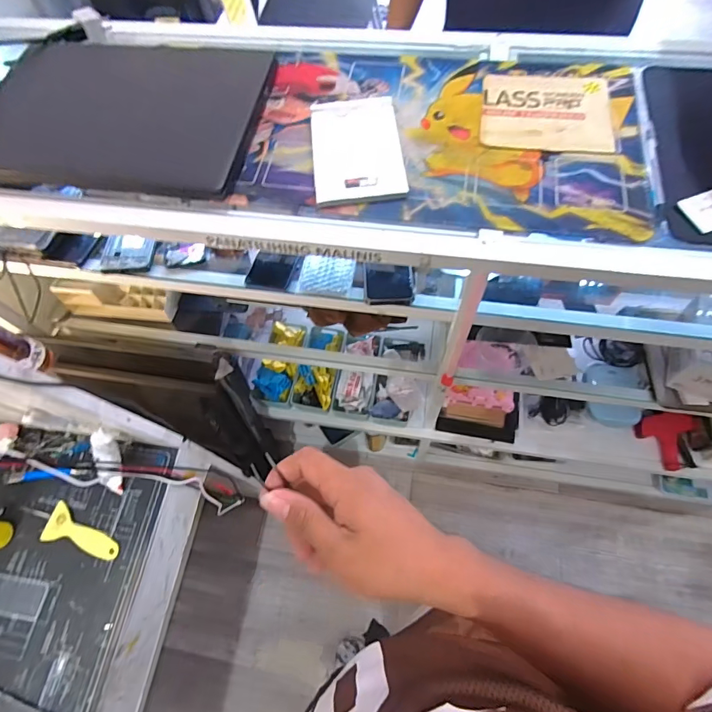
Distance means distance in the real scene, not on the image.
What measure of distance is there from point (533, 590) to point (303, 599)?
1.160 m

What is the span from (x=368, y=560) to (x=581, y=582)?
1213 millimetres

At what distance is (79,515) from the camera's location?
2.127ft

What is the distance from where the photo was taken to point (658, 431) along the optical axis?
3.504 ft

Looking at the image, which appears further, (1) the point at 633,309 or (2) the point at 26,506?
(1) the point at 633,309

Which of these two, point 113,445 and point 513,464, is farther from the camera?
point 513,464

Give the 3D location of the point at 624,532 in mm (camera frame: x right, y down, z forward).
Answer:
(810, 531, 1292)

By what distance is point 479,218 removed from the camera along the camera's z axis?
47.3 centimetres

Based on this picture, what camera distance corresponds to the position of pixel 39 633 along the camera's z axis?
588 mm

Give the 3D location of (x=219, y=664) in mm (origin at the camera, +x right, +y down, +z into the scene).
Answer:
(-385, 869, 1208)

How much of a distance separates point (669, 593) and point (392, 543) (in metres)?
1.381

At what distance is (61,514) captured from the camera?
2.124 feet

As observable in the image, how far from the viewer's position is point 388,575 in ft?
0.959

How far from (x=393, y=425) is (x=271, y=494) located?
0.873 m

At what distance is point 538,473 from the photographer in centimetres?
136.8

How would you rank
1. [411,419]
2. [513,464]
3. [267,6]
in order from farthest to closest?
[267,6] → [513,464] → [411,419]

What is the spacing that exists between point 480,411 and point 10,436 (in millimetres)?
979

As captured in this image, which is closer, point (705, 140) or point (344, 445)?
point (705, 140)

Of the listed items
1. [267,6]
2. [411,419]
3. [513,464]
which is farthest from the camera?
[267,6]

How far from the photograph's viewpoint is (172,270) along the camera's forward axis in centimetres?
73.4

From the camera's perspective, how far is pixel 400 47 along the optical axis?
607 millimetres

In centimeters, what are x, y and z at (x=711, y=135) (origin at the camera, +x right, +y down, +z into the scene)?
(40.8, -25.3, 49.2)

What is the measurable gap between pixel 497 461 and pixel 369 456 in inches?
15.91
